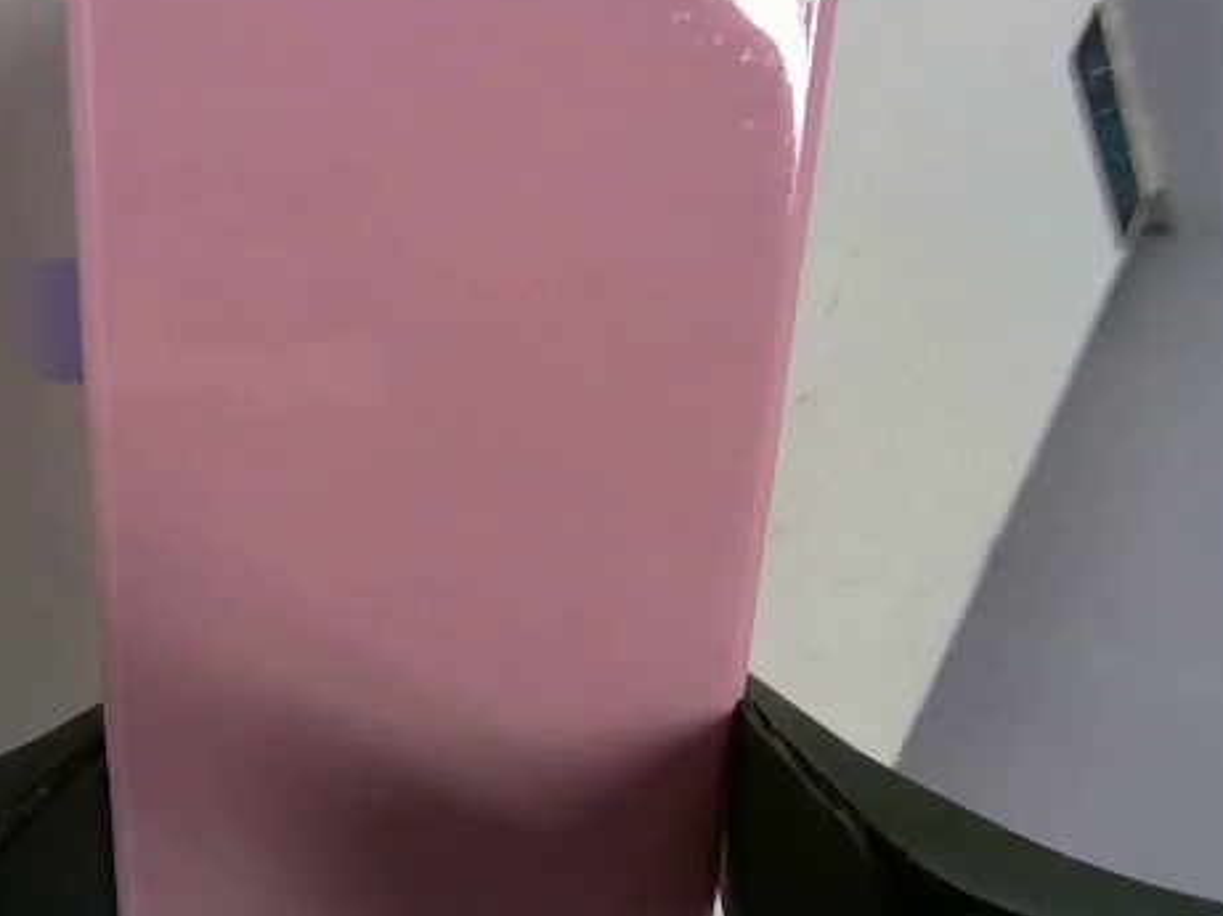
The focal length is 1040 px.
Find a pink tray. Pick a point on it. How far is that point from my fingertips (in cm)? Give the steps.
Where the fingertips would meet: pixel (455, 687), depth ≈ 14.9 cm
Pink tray: pixel (449, 189), depth ≈ 9.3 cm
Ahead = object depth − fingertip depth = 9.3 − 14.9 = -5.6 cm
Right of the fingertips ≈ 0.2 cm
Down from the fingertips ≈ -5.1 cm
Total distance = √(ahead² + right² + down²) = √((-5.6)² + 0.2² + (-5.1)²) = 7.6 cm
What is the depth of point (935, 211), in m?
0.361
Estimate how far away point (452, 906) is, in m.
0.117
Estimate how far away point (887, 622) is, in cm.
39.4
